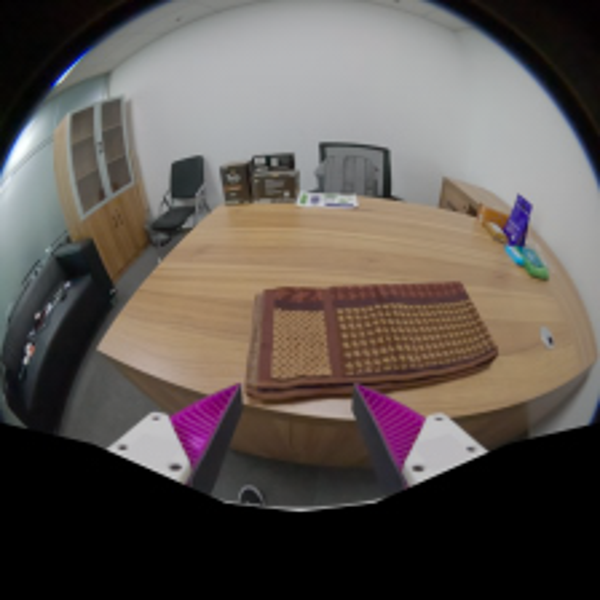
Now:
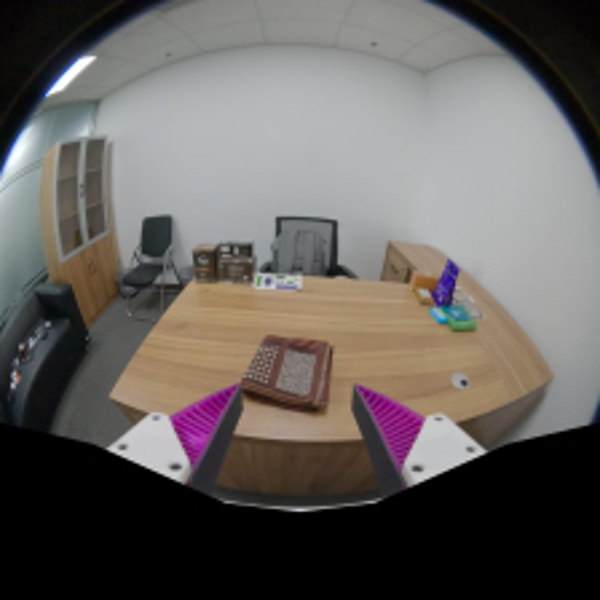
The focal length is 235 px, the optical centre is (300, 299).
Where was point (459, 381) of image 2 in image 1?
[546, 338]
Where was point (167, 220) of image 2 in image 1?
[198, 161]
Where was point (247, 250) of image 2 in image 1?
[288, 161]
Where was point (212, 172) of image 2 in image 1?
[244, 107]
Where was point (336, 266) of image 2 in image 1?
[390, 197]
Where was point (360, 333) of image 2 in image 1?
[438, 260]
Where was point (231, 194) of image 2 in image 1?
[267, 126]
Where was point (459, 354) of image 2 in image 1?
[540, 304]
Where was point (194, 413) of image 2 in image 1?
on the gripper
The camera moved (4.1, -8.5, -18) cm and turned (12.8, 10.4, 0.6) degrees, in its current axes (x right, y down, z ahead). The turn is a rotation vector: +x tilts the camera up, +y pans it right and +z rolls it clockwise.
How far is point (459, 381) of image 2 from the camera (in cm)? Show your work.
Match in image 1: (546, 338)
Lens distortion: too large to triangulate
Estimated depth ≈ 51.8 cm
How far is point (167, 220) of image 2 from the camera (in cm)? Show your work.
Match in image 1: (198, 161)
Lens distortion: too large to triangulate
Estimated depth ≈ 181.6 cm
